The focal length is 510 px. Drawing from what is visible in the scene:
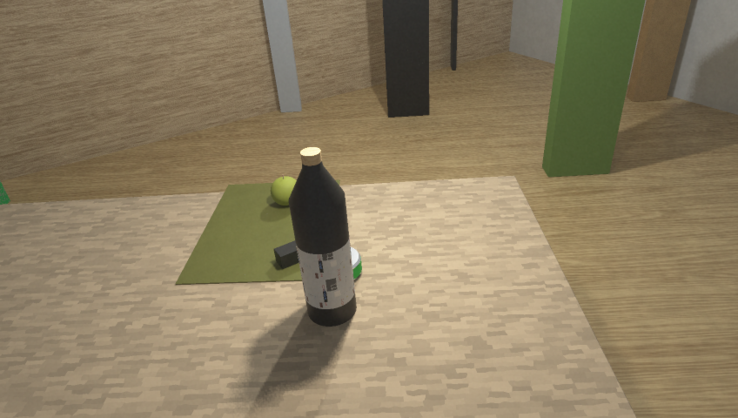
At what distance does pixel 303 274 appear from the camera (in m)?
0.845

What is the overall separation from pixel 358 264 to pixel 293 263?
14.4 centimetres

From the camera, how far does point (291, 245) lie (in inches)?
40.65

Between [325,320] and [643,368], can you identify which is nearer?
[325,320]

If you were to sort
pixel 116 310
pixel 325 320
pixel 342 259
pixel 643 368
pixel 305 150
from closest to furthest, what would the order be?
pixel 305 150 < pixel 342 259 < pixel 325 320 < pixel 116 310 < pixel 643 368

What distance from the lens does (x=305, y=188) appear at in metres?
0.759

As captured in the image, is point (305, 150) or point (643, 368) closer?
point (305, 150)

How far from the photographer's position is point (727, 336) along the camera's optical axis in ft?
5.284

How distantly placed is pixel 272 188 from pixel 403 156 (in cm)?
170.8

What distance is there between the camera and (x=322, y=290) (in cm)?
83.8

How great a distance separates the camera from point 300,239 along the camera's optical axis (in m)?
0.798

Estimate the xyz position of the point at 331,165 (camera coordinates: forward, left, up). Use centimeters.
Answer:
(280.4, 20.7, 24.1)

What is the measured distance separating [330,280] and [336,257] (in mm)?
45

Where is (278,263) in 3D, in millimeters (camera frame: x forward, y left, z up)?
(1034, 184, -110)

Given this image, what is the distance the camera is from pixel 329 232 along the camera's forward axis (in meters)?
0.782

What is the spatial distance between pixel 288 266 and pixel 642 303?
1.338 metres

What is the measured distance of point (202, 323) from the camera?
0.908 m

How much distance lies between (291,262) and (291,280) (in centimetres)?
4.7

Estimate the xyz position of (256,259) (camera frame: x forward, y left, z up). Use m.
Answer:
(1.052, 0.232, -0.105)

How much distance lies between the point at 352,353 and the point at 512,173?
6.433ft

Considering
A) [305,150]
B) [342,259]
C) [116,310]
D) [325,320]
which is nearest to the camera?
[305,150]

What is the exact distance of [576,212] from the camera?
2258 millimetres
